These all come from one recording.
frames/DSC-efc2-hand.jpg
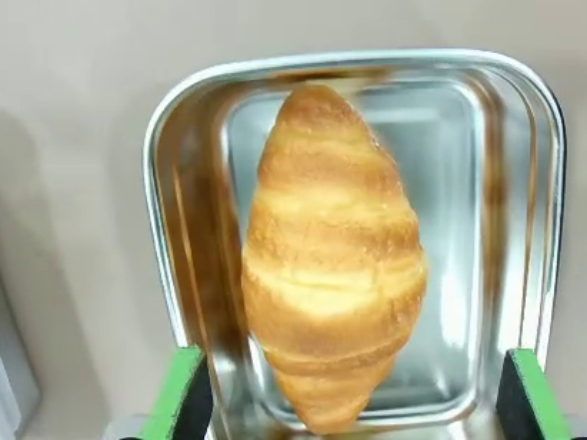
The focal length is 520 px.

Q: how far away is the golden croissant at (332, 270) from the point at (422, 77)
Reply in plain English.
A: Estimated: 8.0 cm.
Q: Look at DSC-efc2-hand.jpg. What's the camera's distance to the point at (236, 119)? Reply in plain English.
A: Close to 20.0 cm.
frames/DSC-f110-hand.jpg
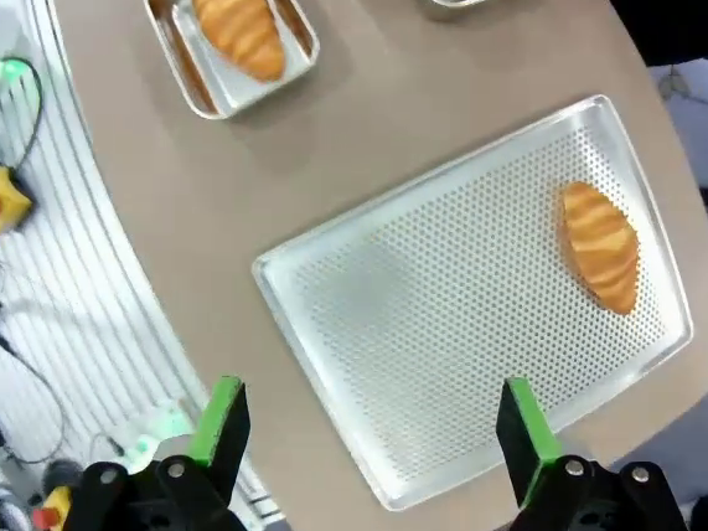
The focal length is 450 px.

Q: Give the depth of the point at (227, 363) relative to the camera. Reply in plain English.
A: That's 43.9 cm.
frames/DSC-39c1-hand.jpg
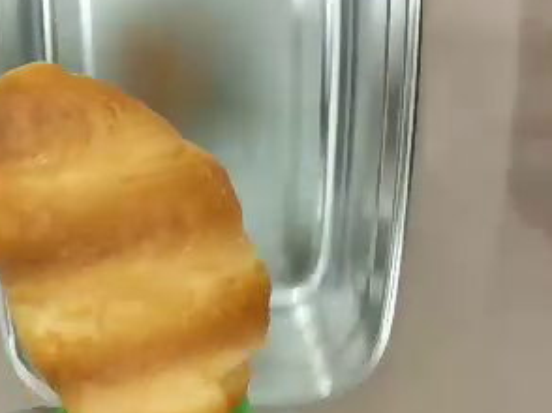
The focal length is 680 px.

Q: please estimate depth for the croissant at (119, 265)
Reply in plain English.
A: Approximately 9.9 cm.
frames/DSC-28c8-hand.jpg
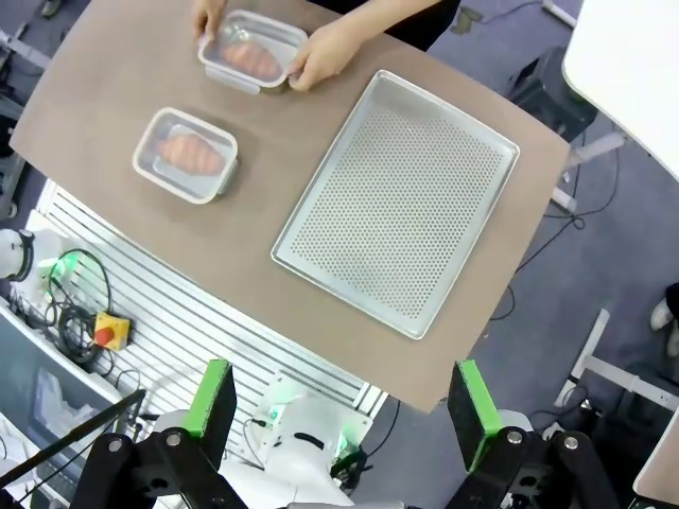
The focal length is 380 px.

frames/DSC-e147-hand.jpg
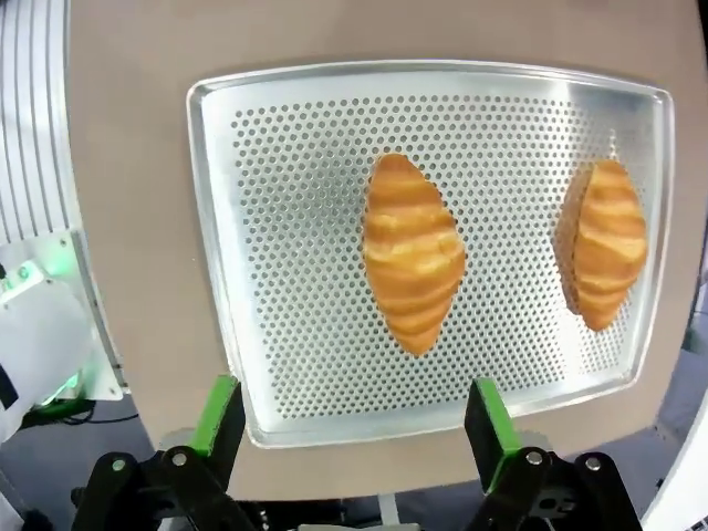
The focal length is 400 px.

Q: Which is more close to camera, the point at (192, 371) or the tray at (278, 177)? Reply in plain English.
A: That would be the tray at (278, 177).
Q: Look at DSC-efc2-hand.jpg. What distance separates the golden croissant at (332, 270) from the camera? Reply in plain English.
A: Roughly 16.5 cm from the viewpoint.
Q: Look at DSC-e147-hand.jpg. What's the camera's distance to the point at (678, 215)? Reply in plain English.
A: Looks like 30.6 cm.
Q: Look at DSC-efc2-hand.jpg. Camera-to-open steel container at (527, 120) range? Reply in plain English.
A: I'd say 15.3 cm.
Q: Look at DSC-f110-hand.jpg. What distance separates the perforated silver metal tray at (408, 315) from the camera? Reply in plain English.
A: The depth is 43.1 cm.
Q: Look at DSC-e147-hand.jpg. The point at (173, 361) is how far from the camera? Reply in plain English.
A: Estimated at 31.7 cm.
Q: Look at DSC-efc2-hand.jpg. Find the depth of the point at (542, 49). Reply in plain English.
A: 18.0 cm or so.
